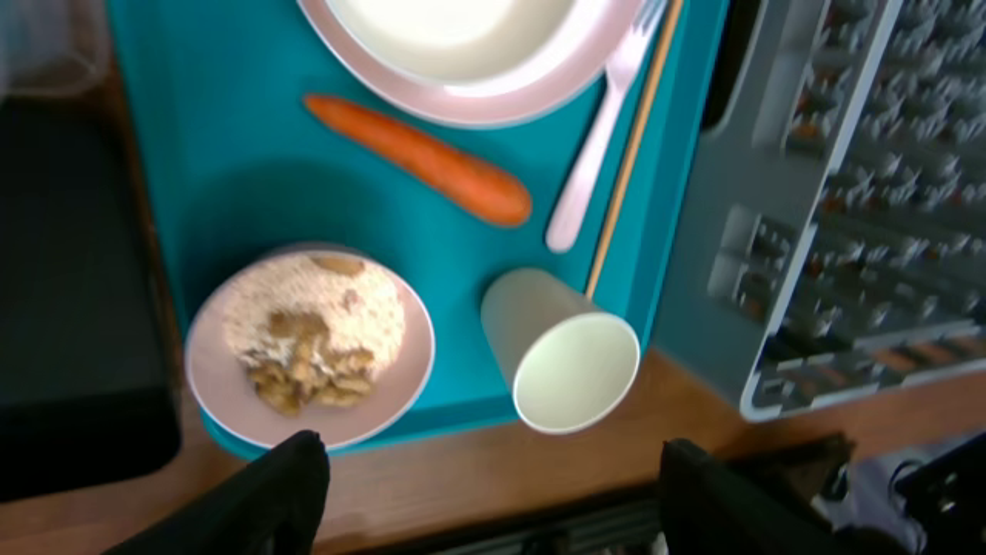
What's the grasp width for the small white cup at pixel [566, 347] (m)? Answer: It measures about 0.068 metres.
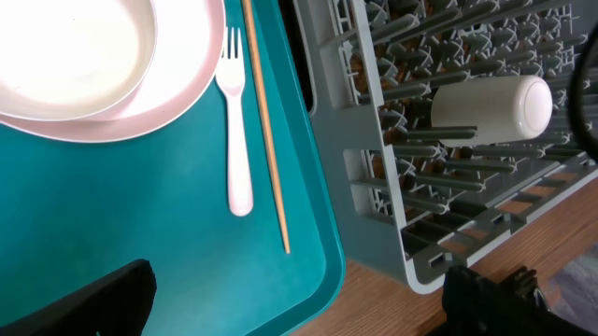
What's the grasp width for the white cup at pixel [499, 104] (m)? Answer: It measures about 0.063 metres.
